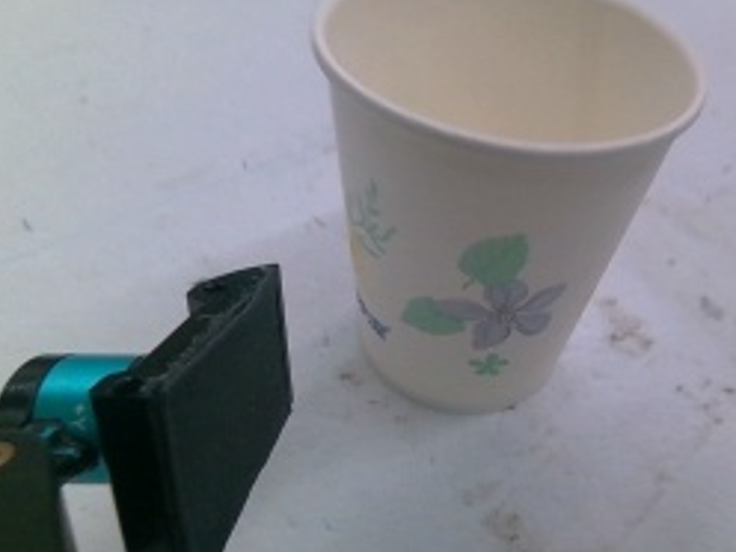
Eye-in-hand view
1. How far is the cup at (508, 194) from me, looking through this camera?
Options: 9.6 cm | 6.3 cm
9.6 cm
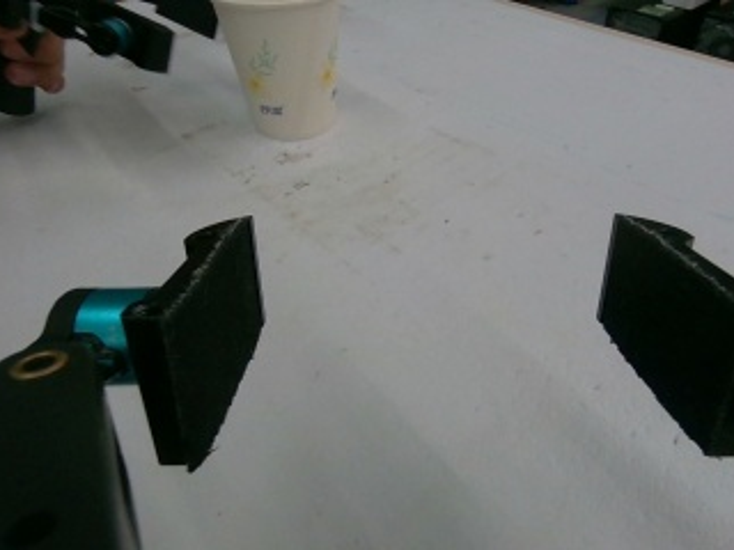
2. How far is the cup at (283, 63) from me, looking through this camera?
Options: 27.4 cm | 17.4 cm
27.4 cm
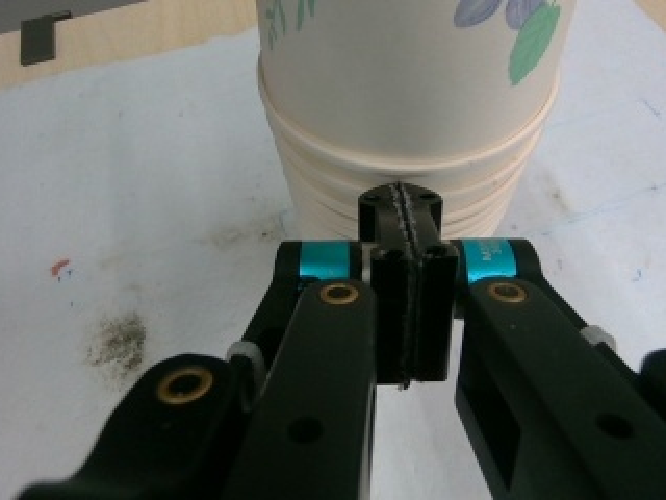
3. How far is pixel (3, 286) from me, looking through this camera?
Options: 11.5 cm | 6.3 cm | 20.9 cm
20.9 cm
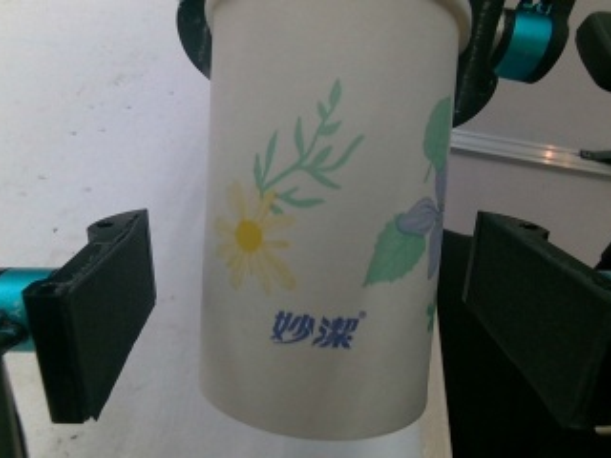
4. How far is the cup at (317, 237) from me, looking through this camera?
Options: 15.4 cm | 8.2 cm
8.2 cm
